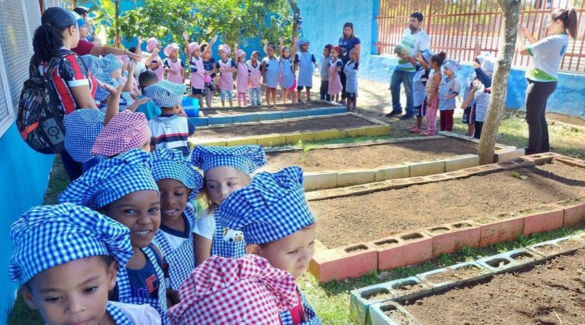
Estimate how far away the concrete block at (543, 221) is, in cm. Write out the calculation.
Edge pixels: (523, 226), (563, 217)
Physical size ~ 38.5 cm
Size in the image = sqrt((563 - 523)**2 + (226 - 217)**2) = 41 px
Focal length ~ 440 px
Distance from the camera = focal length * physical size / size in the image = 440 * 38.5 / 41 = 413.2 cm
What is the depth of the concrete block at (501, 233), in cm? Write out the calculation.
Edge pixels: (480, 236), (523, 226)
Physical size ~ 39.5 cm
Size in the image = sqrt((523 - 480)**2 + (236 - 226)**2) = 44 px
Distance from the camera = focal length * physical size / size in the image = 440 * 39.5 / 44 = 395.0 cm
